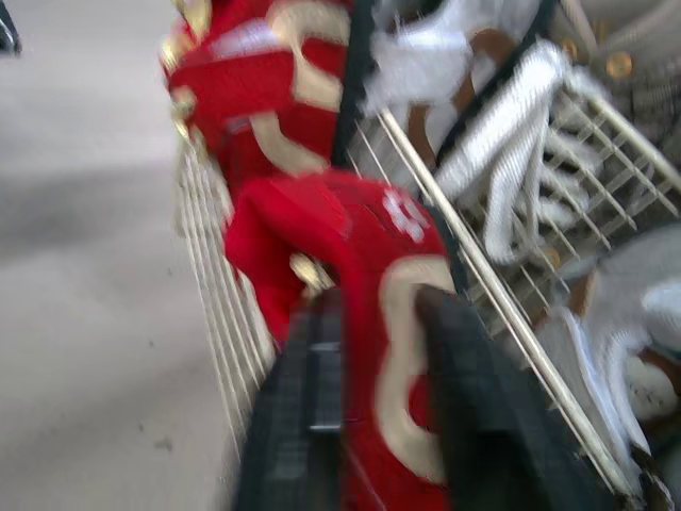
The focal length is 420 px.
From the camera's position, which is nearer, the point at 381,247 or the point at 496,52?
the point at 381,247

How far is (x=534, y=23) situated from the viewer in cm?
14.9

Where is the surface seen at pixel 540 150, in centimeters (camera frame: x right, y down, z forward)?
(7.4, -4.0, 15.4)

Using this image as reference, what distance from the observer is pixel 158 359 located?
19.4 cm

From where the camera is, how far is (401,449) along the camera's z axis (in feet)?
0.296

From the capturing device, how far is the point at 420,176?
0.154 m

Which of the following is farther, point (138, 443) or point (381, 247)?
point (138, 443)

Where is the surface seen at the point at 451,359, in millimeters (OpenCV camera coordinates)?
(19, 18, 72)

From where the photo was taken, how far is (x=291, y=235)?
0.353ft

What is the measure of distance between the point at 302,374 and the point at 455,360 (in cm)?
2.6

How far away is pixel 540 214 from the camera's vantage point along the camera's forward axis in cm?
16.3

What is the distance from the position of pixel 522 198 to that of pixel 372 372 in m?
0.106

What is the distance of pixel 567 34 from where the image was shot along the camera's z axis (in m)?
0.147

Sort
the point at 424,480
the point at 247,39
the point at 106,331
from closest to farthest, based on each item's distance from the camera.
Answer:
the point at 424,480, the point at 247,39, the point at 106,331

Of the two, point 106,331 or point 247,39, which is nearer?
point 247,39

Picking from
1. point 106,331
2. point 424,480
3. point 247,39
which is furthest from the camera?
point 106,331

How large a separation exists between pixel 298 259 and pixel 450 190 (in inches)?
2.92

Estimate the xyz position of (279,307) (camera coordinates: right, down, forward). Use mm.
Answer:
(-18, 14, 119)

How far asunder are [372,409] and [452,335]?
2.7 centimetres

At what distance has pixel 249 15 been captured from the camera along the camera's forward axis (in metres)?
0.136

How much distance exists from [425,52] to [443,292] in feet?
0.325

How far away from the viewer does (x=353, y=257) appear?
0.100 m
